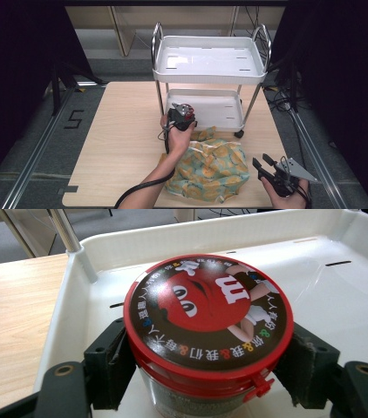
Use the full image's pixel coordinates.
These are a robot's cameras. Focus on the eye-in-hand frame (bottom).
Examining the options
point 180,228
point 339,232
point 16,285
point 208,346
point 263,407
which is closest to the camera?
point 208,346

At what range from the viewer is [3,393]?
165mm

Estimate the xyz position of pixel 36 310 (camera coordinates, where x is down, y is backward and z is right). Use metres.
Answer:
(-0.003, -0.229, -0.174)

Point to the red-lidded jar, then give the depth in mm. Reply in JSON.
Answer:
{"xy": [208, 323], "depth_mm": 67}

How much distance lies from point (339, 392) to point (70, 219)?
2354mm

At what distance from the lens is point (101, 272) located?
8.37 inches

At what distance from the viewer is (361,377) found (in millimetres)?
56

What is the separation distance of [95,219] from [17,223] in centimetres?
79.8

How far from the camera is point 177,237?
0.217 meters

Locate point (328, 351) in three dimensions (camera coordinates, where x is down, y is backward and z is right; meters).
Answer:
(0.013, -0.065, 0.049)

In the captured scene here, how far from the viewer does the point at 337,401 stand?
6.2 cm

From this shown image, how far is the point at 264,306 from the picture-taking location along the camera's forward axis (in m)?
0.072

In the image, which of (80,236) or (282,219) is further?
(80,236)

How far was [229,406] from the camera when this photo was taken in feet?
0.235

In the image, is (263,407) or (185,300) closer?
(185,300)

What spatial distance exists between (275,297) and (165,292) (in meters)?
0.043

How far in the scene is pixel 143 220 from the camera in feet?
6.099

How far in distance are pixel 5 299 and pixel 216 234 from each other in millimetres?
275
